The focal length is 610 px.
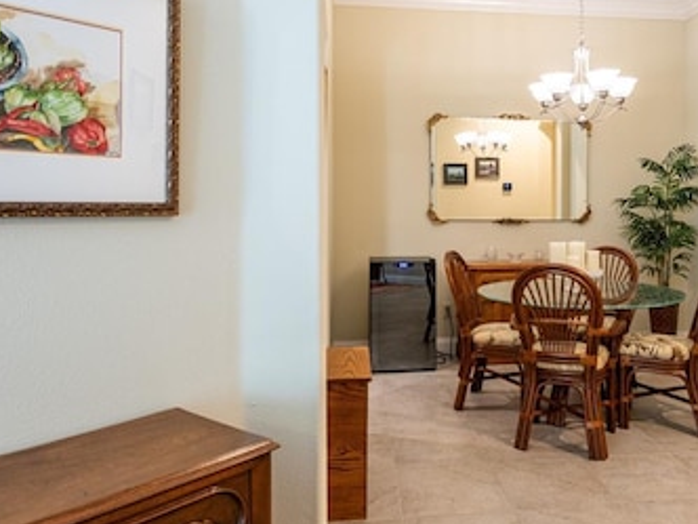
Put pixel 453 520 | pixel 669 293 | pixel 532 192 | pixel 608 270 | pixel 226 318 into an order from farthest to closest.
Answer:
pixel 532 192 > pixel 608 270 > pixel 669 293 > pixel 453 520 > pixel 226 318

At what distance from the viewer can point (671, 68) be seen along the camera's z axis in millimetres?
5172

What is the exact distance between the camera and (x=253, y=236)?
5.90ft

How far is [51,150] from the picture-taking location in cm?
148

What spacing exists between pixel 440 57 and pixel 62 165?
14.3 feet

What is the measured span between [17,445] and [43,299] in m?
0.32

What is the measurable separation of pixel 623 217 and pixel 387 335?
243cm

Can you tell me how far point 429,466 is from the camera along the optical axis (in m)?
3.09

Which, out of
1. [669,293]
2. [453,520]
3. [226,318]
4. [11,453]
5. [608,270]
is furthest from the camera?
[608,270]

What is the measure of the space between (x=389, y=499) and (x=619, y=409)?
1563 mm

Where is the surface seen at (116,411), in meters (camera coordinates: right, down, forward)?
(-0.56, 0.36, 1.64)

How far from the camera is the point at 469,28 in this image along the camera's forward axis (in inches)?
205

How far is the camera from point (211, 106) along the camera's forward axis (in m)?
1.72

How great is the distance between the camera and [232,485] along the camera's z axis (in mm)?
1439

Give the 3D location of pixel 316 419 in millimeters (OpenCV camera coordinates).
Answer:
(-81, 457, 1859)

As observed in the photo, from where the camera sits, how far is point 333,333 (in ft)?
18.0

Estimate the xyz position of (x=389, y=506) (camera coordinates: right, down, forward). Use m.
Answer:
(0.20, 1.04, 2.71)

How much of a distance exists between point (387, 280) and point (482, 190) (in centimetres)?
125

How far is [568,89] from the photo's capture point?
3796 millimetres

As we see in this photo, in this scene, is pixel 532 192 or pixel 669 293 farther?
pixel 532 192

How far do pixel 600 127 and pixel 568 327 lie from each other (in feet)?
9.63

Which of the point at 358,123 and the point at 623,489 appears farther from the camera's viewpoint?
the point at 358,123

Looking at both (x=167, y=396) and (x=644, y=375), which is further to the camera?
(x=644, y=375)
